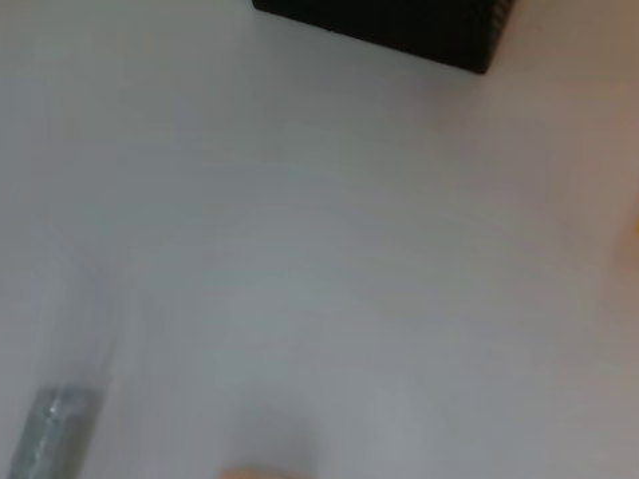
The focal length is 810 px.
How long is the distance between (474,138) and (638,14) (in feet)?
0.178

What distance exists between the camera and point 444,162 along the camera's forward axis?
0.215m

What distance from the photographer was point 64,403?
0.197 meters

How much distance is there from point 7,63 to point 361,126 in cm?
10.9

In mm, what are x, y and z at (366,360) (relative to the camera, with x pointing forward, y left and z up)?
(201, -12, -30)

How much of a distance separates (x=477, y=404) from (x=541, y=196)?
56 mm

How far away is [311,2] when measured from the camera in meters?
0.221

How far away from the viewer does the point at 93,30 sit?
0.797 feet

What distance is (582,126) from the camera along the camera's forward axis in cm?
21.3

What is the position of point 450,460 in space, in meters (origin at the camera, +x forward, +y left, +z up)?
(0.190, -0.031, -0.052)

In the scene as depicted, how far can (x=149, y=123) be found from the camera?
0.756 ft

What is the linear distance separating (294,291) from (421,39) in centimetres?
7.4

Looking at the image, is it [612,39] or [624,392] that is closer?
[624,392]

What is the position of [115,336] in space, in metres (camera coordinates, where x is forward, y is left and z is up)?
(0.211, 0.054, -0.026)

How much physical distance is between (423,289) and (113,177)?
0.092 meters

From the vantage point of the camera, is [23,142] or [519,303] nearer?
[519,303]

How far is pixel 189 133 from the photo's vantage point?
22.8 centimetres

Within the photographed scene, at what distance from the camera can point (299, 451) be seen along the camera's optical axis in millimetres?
196

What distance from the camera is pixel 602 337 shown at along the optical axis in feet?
0.640

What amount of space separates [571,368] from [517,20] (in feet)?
0.312

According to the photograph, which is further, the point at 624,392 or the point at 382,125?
the point at 382,125
